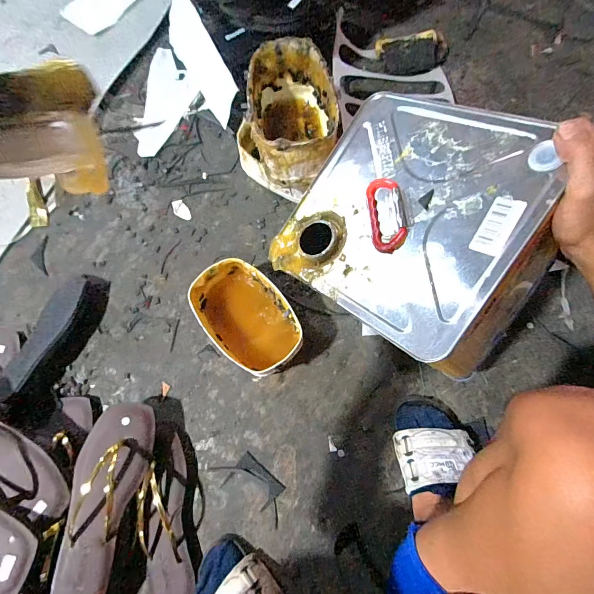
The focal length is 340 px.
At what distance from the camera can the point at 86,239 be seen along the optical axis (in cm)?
66.3

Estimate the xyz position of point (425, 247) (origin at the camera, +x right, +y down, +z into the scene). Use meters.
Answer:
(0.124, -0.048, 0.332)

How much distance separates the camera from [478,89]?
73.8 centimetres

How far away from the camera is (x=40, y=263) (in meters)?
0.652

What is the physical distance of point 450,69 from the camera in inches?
30.00

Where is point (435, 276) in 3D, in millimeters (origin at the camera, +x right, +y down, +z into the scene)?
(128, -19, 318)

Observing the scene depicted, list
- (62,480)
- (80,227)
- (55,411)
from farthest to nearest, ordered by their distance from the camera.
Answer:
1. (80,227)
2. (55,411)
3. (62,480)

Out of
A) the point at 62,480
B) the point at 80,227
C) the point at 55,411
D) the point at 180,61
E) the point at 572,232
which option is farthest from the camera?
the point at 180,61

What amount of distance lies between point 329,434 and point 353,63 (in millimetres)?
751

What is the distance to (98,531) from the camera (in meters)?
0.476

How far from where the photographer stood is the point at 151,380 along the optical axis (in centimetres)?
60.8

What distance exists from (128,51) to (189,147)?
0.280 m

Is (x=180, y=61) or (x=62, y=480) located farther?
(x=180, y=61)

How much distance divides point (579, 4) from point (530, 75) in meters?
0.222

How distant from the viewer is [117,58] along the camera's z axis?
0.752 meters

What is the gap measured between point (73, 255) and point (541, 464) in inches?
29.40

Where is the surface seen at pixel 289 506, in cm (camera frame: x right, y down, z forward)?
(-1.2, 33.4, 54.6)

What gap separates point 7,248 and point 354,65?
79.8 cm

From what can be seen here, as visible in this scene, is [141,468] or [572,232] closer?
[572,232]

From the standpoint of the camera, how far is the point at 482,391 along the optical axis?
576 millimetres

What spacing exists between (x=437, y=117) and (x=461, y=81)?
0.529m

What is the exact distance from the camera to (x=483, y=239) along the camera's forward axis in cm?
30.5
